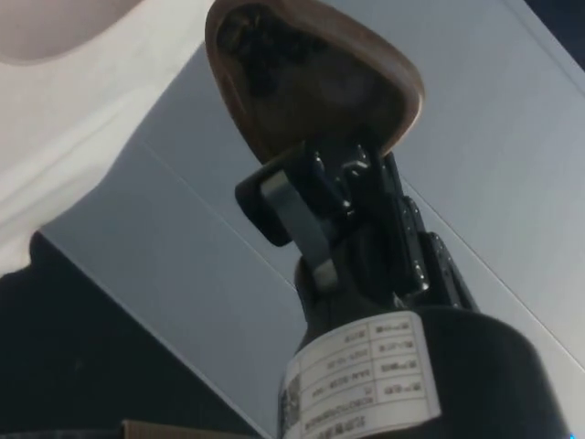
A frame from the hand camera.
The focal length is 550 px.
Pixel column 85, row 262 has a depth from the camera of 59.1in.
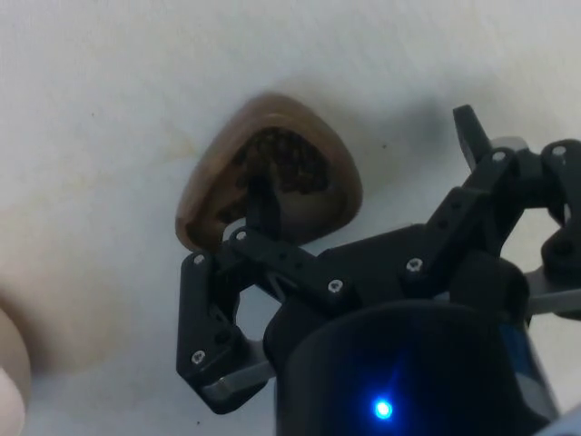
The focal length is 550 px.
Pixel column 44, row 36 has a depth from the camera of 9.3in.
